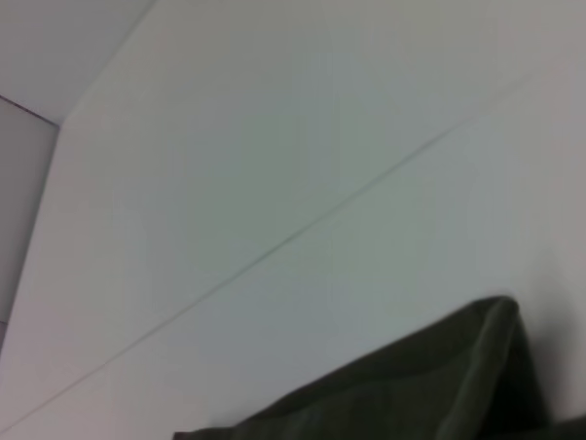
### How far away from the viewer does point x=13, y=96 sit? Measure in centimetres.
Roughly 102.7 centimetres from the viewpoint.

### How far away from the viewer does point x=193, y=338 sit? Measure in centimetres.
Roughly 45.2 centimetres from the viewpoint.

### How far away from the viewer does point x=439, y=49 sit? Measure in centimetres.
Roughly 35.9 centimetres from the viewpoint.

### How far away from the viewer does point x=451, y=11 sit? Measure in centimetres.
Roughly 36.5 centimetres from the viewpoint.

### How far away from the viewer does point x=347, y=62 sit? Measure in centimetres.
Roughly 43.5 centimetres from the viewpoint.

